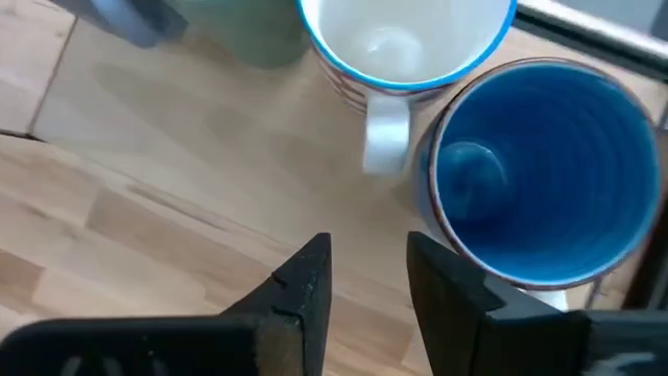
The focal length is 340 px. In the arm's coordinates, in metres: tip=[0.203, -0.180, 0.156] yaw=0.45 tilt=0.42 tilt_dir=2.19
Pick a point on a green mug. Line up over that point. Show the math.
Green mug: pixel (254, 26)
Going straight down, the gripper lands at: (369, 225)
Gap right in the image ~ -0.057 m
Gap up in the image ~ 0.102 m
Image right, in the arm's axes = (cos(yaw), sin(yaw)) = (cos(0.45), sin(0.45)) = (0.900, 0.435)
Image up, in the arm's axes = (-sin(yaw), cos(yaw)) = (-0.435, 0.900)
Move = gap right * image right + gap up * image up = -0.057 * (0.900, 0.435) + 0.102 * (-0.435, 0.900) = (-0.096, 0.067) m
New position = tip + move = (0.203, -0.180) + (-0.096, 0.067) = (0.107, -0.113) m
Distance to move = sqrt((-0.096)**2 + 0.067**2) = 0.117 m
Already lined up (within 0.02 m)? 0.117 >= 0.02, so no
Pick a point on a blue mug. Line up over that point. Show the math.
Blue mug: pixel (537, 175)
Going straight down, the gripper lands at: (369, 225)
Gap right in the image ~ 0.096 m
Gap up in the image ~ 0.030 m
Image right, in the arm's axes = (cos(yaw), sin(yaw)) = (cos(0.45), sin(0.45)) = (0.900, 0.435)
Image up, in the arm's axes = (-sin(yaw), cos(yaw)) = (-0.435, 0.900)
Move = gap right * image right + gap up * image up = 0.096 * (0.900, 0.435) + 0.030 * (-0.435, 0.900) = (0.073, 0.069) m
New position = tip + move = (0.203, -0.180) + (0.073, 0.069) = (0.276, -0.111) m
Distance to move = sqrt(0.073**2 + 0.069**2) = 0.100 m
Already lined up (within 0.02 m)? 0.100 >= 0.02, so no
